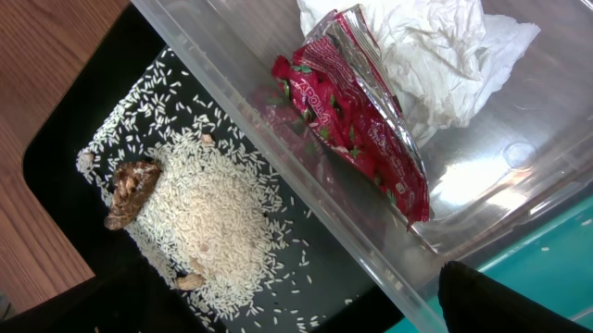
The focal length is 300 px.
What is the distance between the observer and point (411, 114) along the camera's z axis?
0.579ft

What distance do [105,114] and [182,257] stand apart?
142mm

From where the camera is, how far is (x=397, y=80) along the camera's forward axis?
0.569ft

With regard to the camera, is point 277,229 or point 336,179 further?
point 277,229

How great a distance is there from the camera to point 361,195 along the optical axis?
18.3cm

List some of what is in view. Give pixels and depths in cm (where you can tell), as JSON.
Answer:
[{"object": "red wrapper", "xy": [357, 120], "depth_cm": 16.8}, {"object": "white napkin", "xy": [426, 55], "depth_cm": 16.8}, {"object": "black tray", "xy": [139, 55], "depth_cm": 23.9}, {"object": "clear tub", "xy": [482, 185]}]

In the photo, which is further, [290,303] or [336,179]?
[290,303]

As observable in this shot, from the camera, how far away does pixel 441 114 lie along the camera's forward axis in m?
0.174

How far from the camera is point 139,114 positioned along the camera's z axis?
0.255 meters

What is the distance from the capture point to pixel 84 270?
0.960 feet

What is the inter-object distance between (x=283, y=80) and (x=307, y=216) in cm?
10.0

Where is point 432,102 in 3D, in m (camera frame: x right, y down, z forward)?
(0.078, -0.038, 0.173)

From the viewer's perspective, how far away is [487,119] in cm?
18.9

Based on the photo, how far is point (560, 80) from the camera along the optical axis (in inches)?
7.04

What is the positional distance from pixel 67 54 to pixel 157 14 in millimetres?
210

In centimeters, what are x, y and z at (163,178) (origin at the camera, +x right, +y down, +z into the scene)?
(-11.3, 1.0, 25.3)

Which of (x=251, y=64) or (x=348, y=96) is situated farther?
(x=251, y=64)
